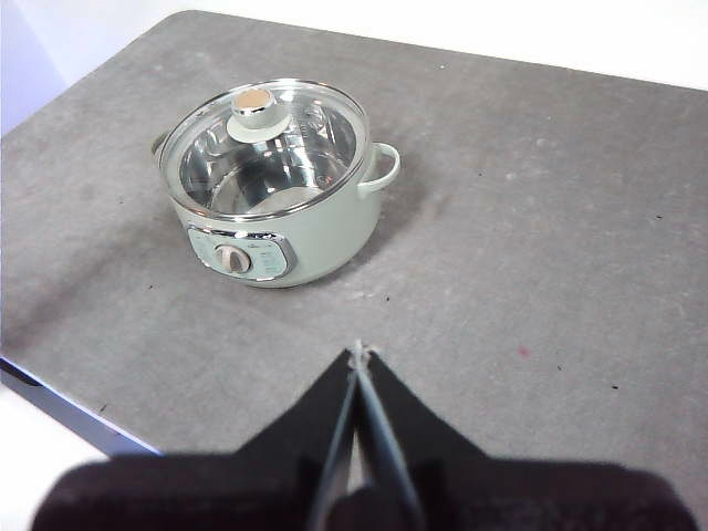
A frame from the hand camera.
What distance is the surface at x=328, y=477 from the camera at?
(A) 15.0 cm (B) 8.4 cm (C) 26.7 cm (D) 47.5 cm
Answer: B
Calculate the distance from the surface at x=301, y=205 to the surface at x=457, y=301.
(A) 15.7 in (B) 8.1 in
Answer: B
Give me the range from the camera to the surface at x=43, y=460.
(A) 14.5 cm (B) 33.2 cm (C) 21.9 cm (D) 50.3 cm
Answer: D
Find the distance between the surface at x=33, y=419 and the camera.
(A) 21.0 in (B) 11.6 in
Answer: A
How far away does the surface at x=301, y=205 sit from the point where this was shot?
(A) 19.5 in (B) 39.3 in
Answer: A
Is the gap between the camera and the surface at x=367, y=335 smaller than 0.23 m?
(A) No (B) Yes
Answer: A
